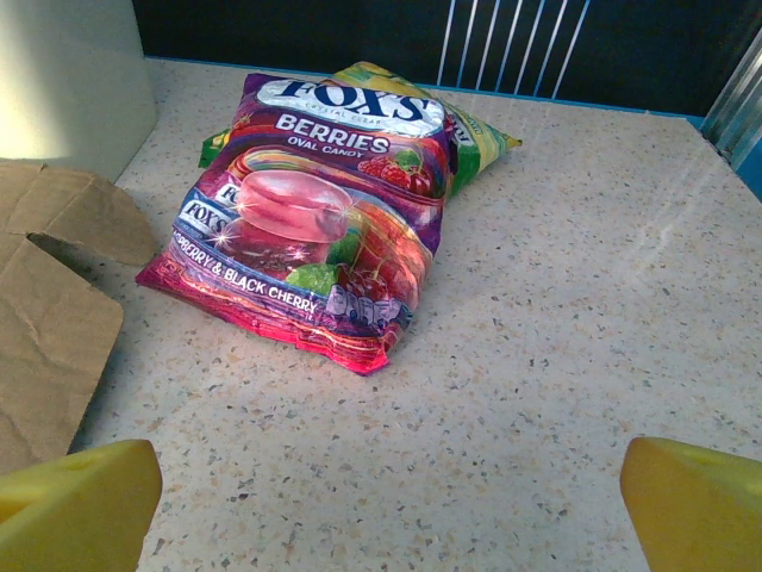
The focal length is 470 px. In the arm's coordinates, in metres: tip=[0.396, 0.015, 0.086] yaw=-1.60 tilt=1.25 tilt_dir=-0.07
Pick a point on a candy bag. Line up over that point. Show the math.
Candy bag: pixel (312, 244)
Where the gripper would land: (361, 570)
Offset right in the picture ~ -0.026 m
Offset up in the picture ~ 0.101 m
Picture right, in the arm's axes = (cos(yaw), sin(yaw)) = (cos(-1.60), sin(-1.60)) = (-0.029, -1.000)
Picture up, in the arm's axes = (-sin(yaw), cos(yaw)) = (1.000, -0.029)
Move = offset right * picture right + offset up * picture up = -0.026 * (-0.029, -1.000) + 0.101 * (1.000, -0.029) = (0.102, 0.023) m
New position = tip + move = (0.396, 0.015) + (0.102, 0.023) = (0.498, 0.038) m
Length of the move = sqrt(0.102**2 + 0.023**2) = 0.105 m
Lined up before moving (within 0.02 m)? 0.105 >= 0.02, so no
